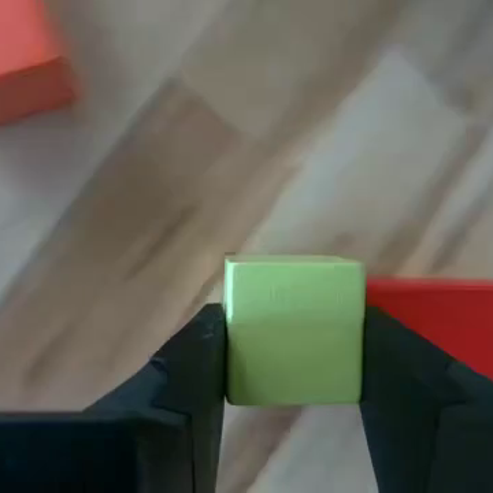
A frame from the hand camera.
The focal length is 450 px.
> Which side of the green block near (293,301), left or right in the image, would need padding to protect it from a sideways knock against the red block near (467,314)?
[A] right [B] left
[A]
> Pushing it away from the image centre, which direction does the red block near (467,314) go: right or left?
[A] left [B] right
[B]
